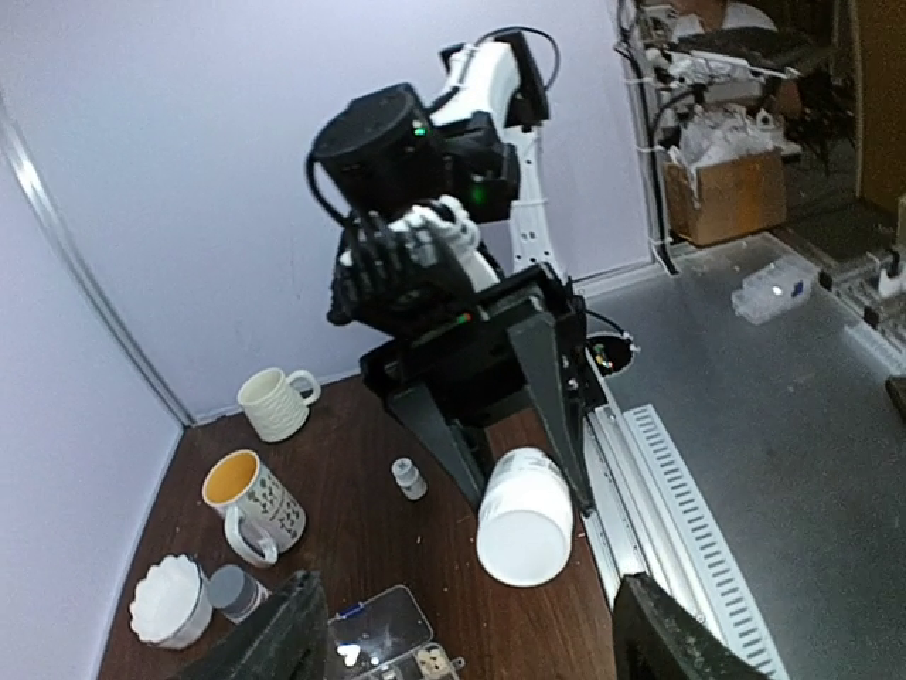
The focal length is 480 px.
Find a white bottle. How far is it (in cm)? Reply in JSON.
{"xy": [525, 517], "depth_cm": 13.4}
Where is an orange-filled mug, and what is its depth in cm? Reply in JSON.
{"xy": [249, 499], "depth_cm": 49.3}
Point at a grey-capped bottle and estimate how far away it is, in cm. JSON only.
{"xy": [234, 591], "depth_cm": 39.3}
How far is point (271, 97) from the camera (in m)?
0.611
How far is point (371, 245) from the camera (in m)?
0.134
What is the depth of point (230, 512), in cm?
48.0
